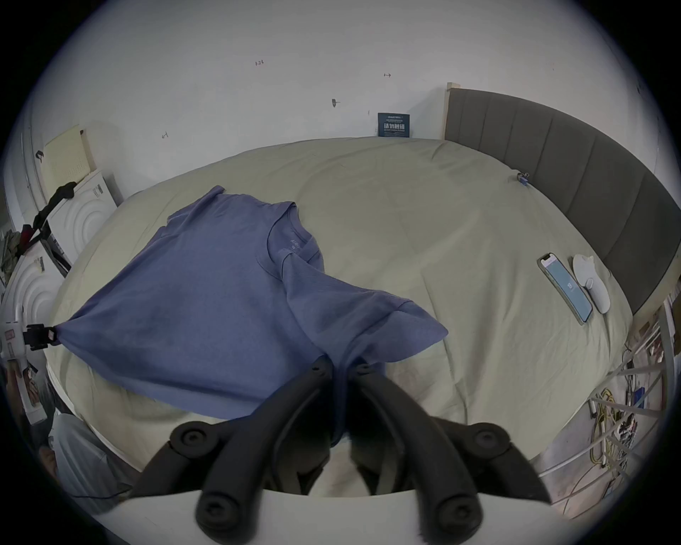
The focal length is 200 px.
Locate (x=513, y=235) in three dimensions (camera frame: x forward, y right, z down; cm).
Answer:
(27.0, 30.8, -6.6)

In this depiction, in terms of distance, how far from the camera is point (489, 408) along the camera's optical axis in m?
0.127

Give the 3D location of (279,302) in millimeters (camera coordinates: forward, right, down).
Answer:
(207, -65, 31)

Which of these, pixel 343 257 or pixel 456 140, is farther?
pixel 456 140

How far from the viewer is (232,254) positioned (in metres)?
0.266

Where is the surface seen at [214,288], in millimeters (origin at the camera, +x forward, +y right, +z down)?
(229, -164, 20)

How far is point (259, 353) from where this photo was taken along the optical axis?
0.571ft

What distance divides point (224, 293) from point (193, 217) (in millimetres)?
247

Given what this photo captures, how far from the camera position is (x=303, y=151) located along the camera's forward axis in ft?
2.132

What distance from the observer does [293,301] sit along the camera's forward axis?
183 millimetres

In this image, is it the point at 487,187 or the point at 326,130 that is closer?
the point at 487,187

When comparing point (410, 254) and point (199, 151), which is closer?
point (410, 254)

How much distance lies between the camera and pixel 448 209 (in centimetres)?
32.4

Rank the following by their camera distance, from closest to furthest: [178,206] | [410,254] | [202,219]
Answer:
[410,254], [202,219], [178,206]

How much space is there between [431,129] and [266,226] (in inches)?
44.26

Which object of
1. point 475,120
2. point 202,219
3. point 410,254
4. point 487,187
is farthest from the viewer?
point 475,120

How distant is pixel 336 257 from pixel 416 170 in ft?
1.199

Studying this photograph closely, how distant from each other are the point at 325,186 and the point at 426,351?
1.203 ft

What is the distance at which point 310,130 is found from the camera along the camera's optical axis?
2.810 feet

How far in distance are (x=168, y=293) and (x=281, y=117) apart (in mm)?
988

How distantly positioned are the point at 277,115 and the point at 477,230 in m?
1.024

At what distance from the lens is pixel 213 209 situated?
1.165 feet

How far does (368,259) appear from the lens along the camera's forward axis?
258mm
